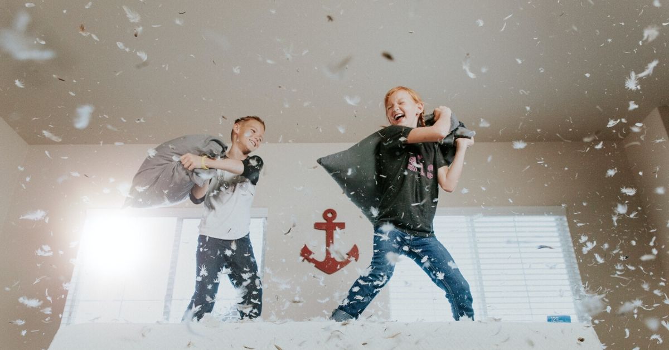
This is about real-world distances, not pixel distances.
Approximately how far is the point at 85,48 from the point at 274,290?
1.38 metres

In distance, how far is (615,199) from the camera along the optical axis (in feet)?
7.61

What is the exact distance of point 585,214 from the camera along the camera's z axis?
2.29 m

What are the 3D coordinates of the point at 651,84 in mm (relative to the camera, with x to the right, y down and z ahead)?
(1572, -446, 2123)

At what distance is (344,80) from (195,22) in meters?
0.72

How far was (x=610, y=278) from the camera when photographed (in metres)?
2.15

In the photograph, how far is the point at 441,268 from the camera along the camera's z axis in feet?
4.04

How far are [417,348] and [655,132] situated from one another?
2235 millimetres

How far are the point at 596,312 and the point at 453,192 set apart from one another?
913mm

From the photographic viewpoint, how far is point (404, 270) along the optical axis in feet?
6.91

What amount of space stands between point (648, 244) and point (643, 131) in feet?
2.03

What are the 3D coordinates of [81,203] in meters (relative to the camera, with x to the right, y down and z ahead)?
(-1.29, 0.15, 2.18)

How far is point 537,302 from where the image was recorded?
83.8 inches

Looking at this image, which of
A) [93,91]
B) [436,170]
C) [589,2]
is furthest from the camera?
[93,91]

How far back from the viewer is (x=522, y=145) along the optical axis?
242 cm

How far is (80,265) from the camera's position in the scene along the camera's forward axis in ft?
6.78

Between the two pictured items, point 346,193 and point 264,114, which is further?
point 264,114

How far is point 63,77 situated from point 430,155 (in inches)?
68.9

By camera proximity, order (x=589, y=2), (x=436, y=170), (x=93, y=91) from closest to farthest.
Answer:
(x=436, y=170), (x=589, y=2), (x=93, y=91)

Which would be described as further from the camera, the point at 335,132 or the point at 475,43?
the point at 335,132

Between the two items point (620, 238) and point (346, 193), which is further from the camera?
point (620, 238)

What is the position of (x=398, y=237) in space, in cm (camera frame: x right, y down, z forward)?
(19, 19, 127)

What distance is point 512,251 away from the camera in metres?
2.21
